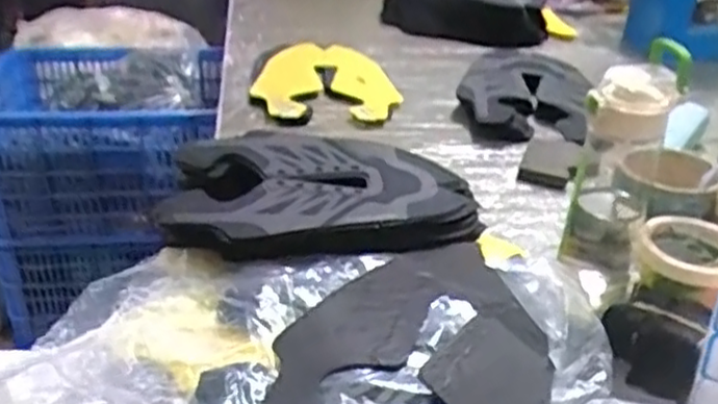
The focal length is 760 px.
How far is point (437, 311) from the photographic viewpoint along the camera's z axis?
2.155 feet

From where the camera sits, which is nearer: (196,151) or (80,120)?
(196,151)

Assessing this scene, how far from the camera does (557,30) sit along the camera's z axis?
1.400 meters

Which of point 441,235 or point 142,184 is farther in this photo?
point 142,184

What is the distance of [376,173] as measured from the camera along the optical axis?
0.804 meters

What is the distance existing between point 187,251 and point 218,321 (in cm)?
12.4

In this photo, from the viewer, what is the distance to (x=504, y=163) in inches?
38.48

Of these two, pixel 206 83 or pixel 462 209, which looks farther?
pixel 206 83

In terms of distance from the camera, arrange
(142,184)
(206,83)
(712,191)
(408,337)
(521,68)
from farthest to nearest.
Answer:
(206,83) → (142,184) → (521,68) → (712,191) → (408,337)

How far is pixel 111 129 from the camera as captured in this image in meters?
1.500

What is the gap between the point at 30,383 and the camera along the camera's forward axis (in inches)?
20.75

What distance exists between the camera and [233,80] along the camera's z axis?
1.151 metres

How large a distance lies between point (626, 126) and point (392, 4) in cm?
82.6

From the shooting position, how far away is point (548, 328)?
2.042 ft

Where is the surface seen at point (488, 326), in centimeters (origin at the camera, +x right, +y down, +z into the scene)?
(10.9, 10.5, 64.6)

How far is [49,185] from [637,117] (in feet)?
3.847

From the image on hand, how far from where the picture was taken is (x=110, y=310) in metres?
0.691

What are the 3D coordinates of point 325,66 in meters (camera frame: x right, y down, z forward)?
(-0.052, -0.208, 1.172)

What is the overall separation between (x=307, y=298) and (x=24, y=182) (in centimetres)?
101.0

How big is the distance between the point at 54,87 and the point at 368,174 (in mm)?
1029

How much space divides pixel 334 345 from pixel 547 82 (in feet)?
2.250

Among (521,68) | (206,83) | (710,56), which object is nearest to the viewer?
(521,68)

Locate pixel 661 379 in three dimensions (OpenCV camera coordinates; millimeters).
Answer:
(246, 144, 623)
